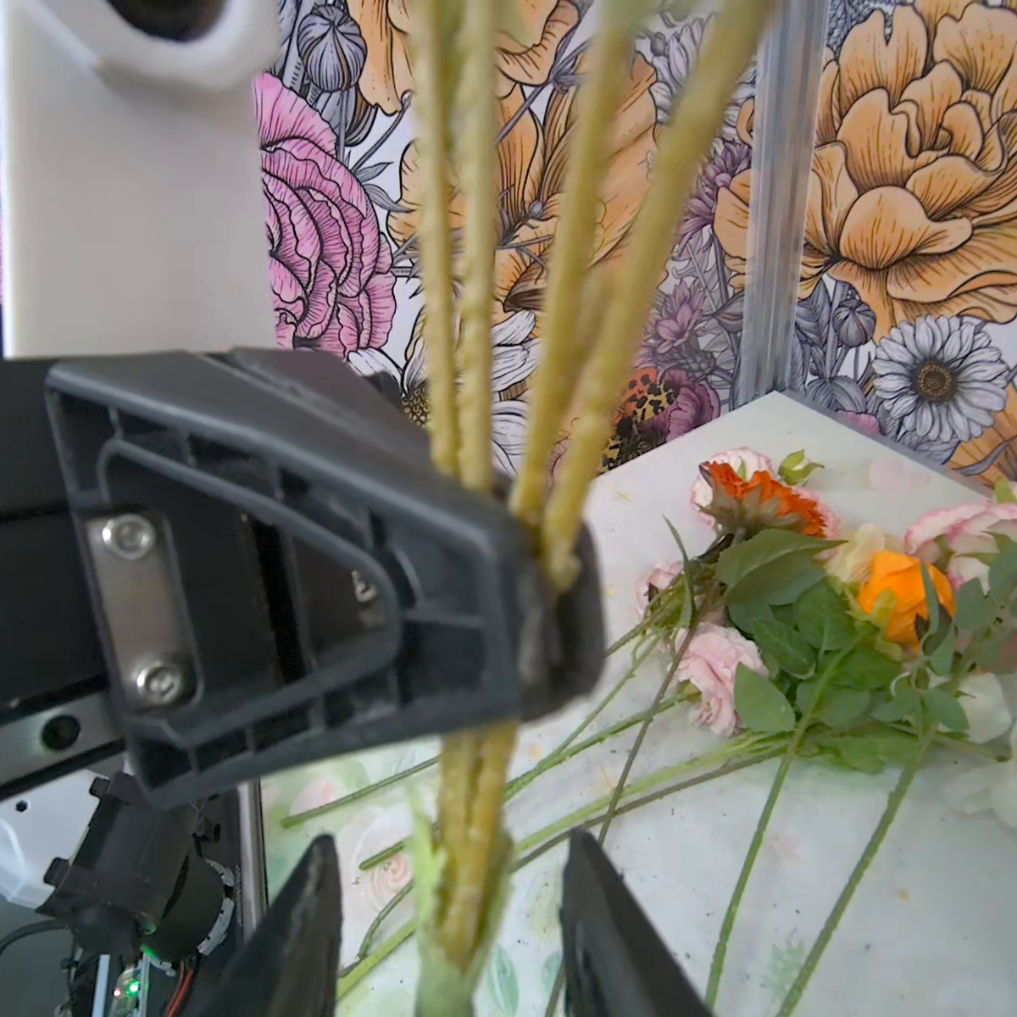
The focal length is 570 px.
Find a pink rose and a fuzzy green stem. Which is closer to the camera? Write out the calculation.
Pink rose: at (717, 651), depth ≈ 41.9 cm
Fuzzy green stem: at (903, 786), depth ≈ 36.5 cm
Compare the depths: 36.5 < 41.9
Answer: fuzzy green stem
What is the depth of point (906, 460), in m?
0.574
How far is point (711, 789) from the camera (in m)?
0.410
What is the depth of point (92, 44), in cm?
8.6
